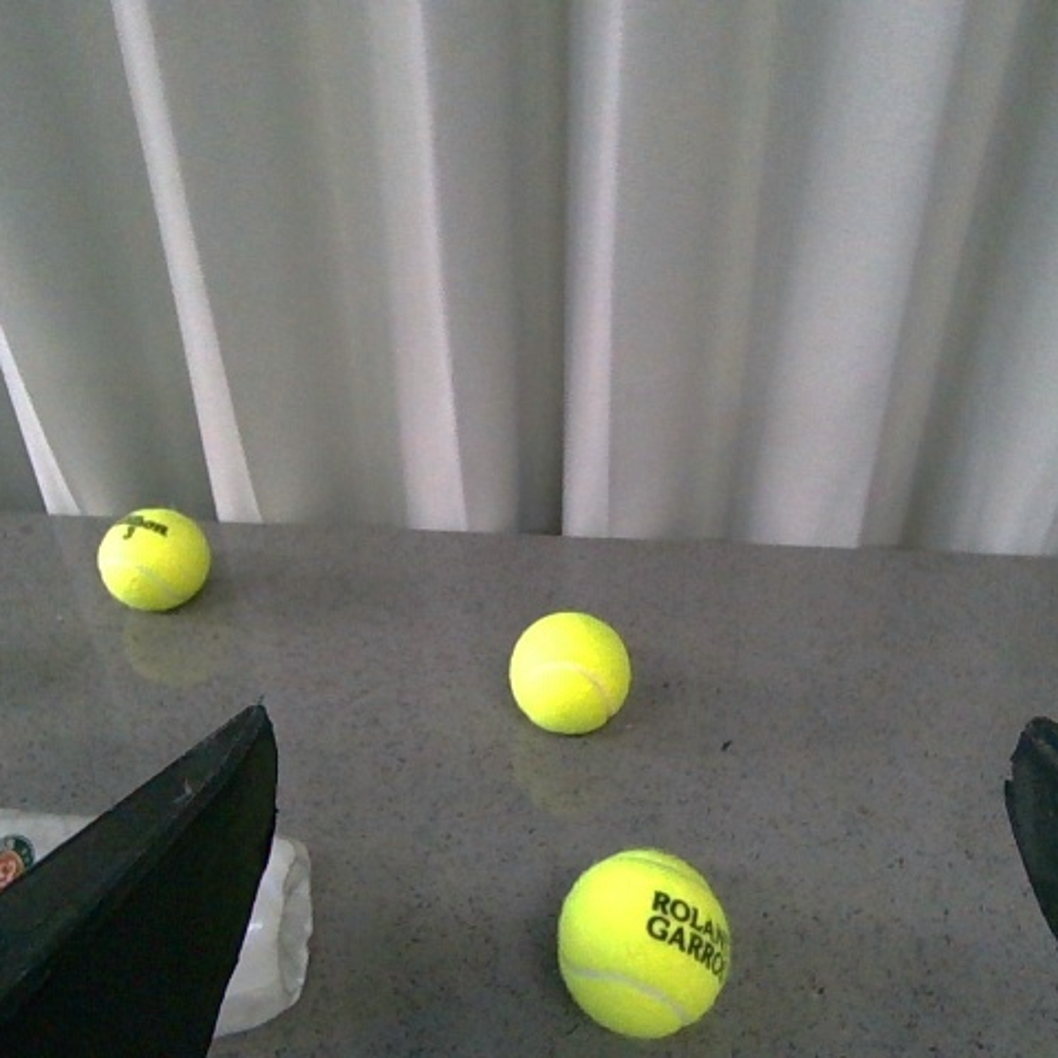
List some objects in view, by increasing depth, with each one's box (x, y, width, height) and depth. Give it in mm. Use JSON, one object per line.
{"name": "yellow tennis ball", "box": [558, 849, 174, 189], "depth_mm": 317}
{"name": "yellow tennis ball", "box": [509, 613, 124, 121], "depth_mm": 471}
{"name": "yellow tennis ball", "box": [97, 509, 112, 102], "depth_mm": 573}

